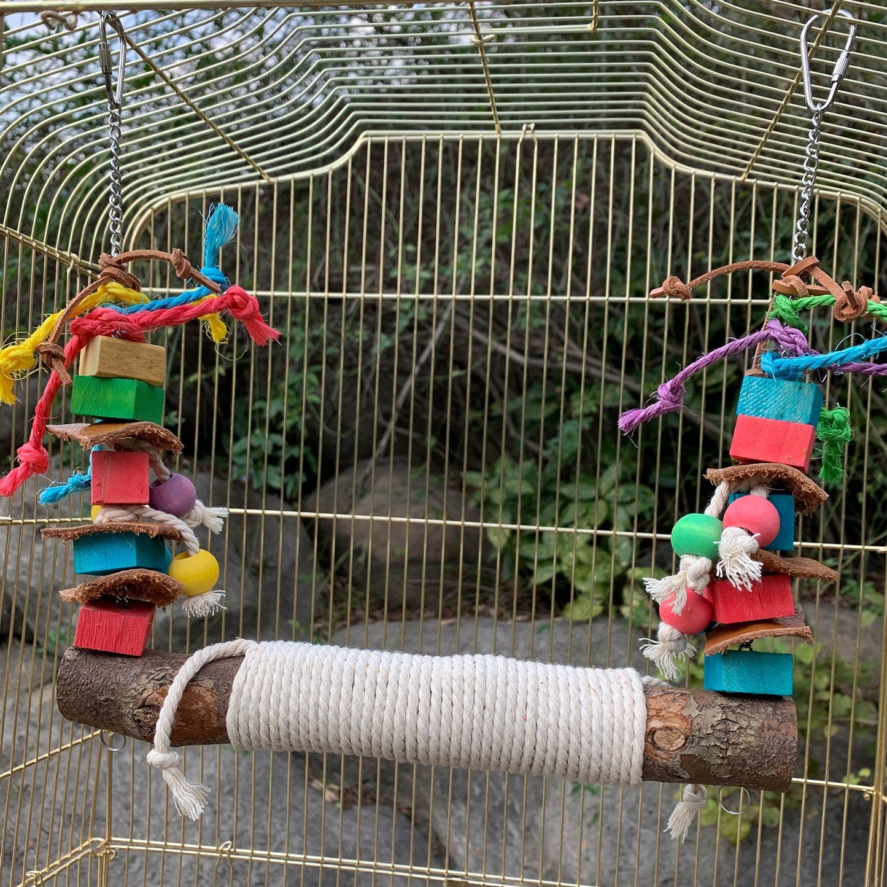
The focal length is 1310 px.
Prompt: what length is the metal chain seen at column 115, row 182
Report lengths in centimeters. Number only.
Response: 5.2

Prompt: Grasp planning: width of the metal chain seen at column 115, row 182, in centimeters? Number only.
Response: 0.5

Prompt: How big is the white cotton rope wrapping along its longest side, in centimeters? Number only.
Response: 15.7

